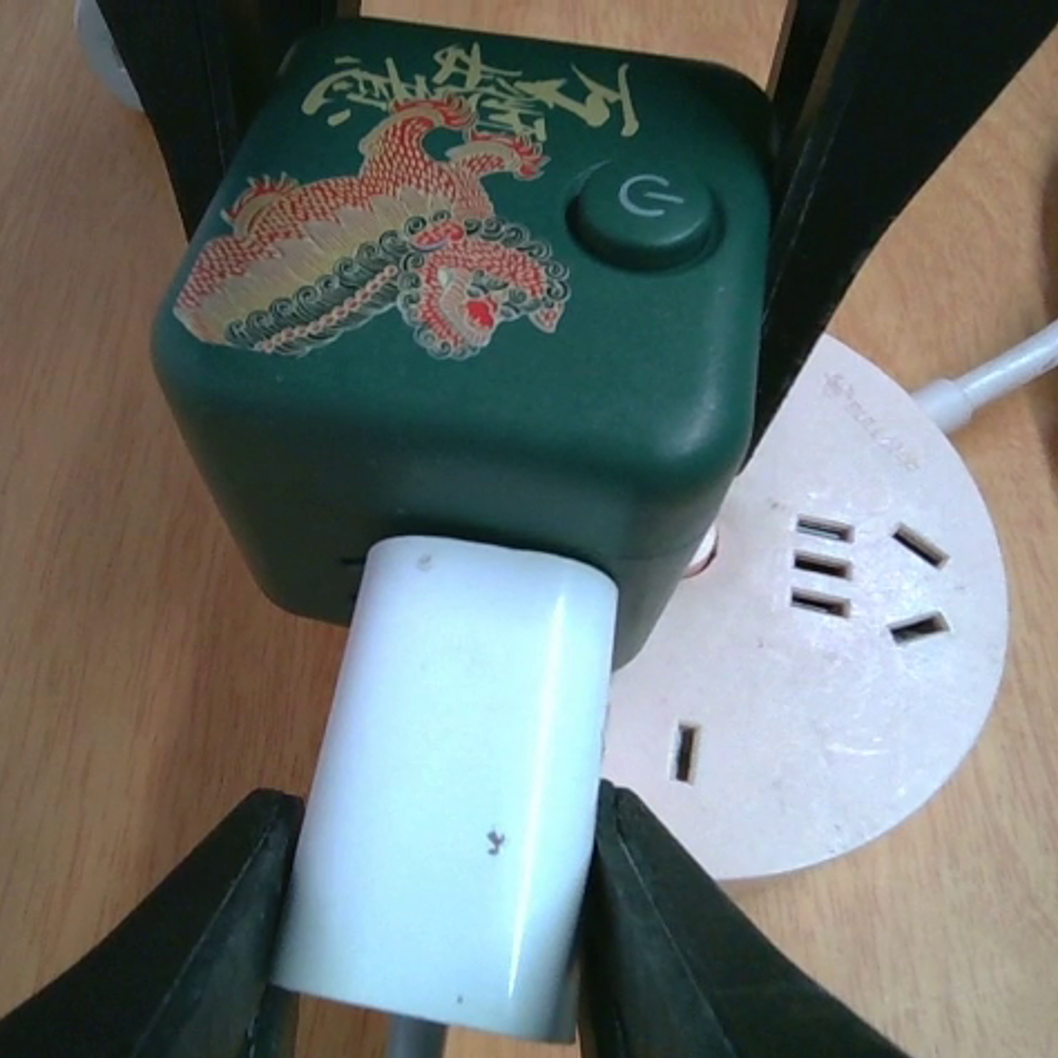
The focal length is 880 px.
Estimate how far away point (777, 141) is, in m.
0.091
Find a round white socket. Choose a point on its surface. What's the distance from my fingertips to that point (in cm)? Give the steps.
Where the fingertips would meet: pixel (440, 838), depth ≈ 9.5 cm
Round white socket: pixel (811, 686), depth ≈ 12.4 cm
Ahead = object depth - fingertip depth = 12.4 - 9.5 = 2.9 cm
Right of the fingertips ≈ 5.3 cm
Down from the fingertips ≈ -1.1 cm
Straight-line distance = √(ahead² + right² + down²) = √(2.9² + 5.3² + (-1.1)²) = 6.1 cm
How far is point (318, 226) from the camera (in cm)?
8.4
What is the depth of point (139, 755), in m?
0.150
